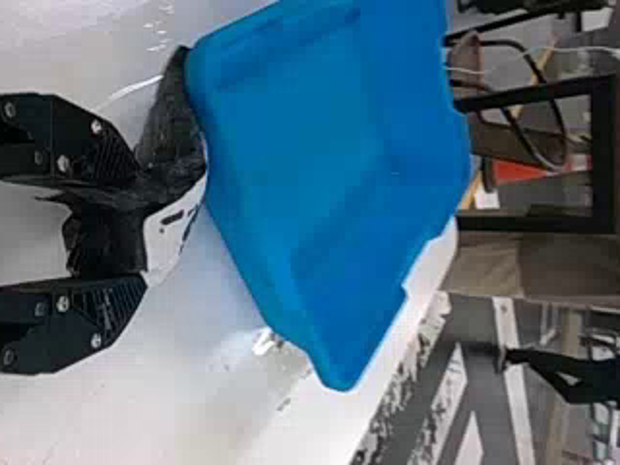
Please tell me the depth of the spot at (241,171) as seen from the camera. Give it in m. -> 0.21 m
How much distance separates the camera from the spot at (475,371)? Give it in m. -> 3.31 m
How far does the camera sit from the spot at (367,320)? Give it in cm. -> 32 cm
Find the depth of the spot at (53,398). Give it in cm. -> 20 cm
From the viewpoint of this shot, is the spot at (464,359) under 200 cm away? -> No
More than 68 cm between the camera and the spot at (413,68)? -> No
